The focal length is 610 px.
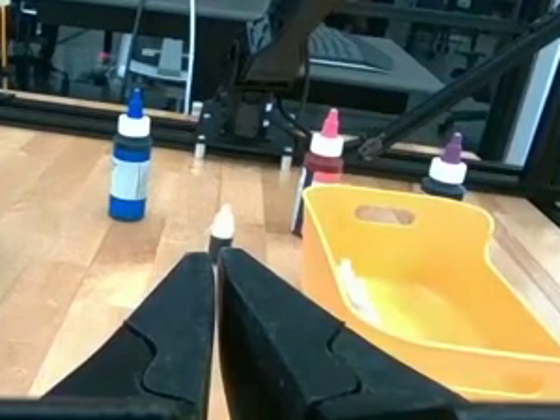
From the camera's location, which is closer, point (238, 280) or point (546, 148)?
point (238, 280)

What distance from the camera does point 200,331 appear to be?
0.07 metres

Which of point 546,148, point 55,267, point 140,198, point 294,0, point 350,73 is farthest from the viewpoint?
point 350,73

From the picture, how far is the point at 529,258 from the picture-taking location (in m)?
0.63

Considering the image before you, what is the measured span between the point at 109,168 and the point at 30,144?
114 millimetres

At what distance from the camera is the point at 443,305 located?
495mm

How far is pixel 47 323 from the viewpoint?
38.0 cm

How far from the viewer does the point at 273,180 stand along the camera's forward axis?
0.71 m

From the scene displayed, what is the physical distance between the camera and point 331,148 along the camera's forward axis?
0.55 metres

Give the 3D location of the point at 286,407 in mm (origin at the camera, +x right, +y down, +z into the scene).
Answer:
(0, 22, 69)

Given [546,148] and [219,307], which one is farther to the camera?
[546,148]

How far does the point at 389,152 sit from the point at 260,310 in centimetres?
75.9

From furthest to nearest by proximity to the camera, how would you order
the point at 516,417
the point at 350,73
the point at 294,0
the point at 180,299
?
1. the point at 350,73
2. the point at 294,0
3. the point at 180,299
4. the point at 516,417

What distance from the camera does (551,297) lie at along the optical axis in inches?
21.97

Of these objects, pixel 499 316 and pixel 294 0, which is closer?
pixel 499 316

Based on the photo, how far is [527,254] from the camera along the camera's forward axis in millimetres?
631

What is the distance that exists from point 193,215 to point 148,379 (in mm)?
524

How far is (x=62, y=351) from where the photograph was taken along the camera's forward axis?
1.179 feet

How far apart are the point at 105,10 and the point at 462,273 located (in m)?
0.77

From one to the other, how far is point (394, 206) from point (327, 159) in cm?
9.3

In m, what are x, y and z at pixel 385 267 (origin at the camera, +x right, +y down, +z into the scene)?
(0.078, 0.044, 0.498)

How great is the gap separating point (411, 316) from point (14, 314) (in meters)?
0.28

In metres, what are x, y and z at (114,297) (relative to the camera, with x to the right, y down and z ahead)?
(-0.119, 0.063, 0.424)
